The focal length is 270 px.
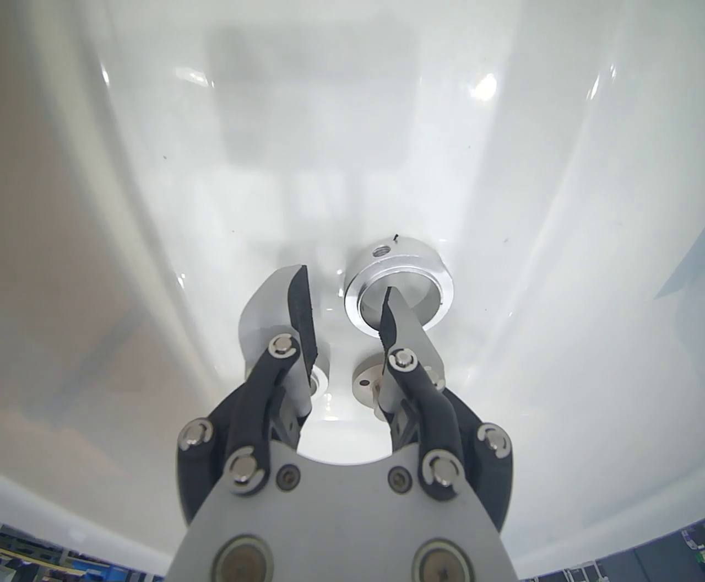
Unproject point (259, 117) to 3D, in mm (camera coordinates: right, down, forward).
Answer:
(-30, -62, 90)

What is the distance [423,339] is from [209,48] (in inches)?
4.80

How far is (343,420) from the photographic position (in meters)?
0.21

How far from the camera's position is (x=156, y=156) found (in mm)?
97

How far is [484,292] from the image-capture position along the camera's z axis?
0.14 m

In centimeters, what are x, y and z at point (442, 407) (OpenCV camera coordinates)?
(2.9, 3.3, 7.5)

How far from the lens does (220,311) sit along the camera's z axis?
0.14 metres

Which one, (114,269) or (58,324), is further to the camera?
(114,269)

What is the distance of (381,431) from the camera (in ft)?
0.72

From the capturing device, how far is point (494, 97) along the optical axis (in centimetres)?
8.6

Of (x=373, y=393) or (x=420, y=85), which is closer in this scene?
(x=420, y=85)

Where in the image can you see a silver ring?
(418, 256)

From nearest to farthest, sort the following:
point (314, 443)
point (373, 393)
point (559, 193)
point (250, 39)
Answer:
point (250, 39)
point (559, 193)
point (373, 393)
point (314, 443)

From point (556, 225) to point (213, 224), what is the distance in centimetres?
15.2

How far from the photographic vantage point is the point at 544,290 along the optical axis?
135 millimetres

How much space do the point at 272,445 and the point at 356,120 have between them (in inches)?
4.13

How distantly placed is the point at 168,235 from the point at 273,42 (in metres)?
0.09

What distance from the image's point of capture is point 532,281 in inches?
5.20
